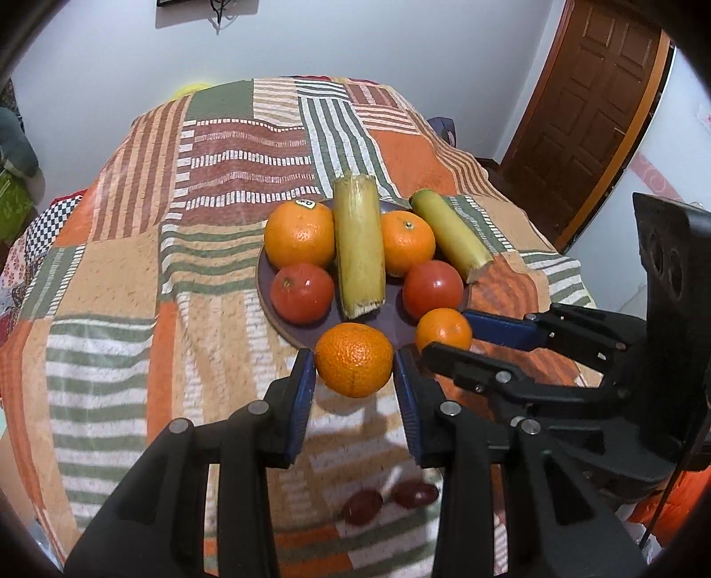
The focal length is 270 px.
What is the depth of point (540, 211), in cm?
167.2
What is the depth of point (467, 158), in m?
0.465
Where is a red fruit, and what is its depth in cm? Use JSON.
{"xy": [302, 290], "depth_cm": 18.6}
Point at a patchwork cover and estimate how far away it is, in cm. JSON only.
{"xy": [141, 326], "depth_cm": 18.1}
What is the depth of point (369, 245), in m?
0.201
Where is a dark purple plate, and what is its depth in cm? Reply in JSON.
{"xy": [391, 319], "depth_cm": 22.5}
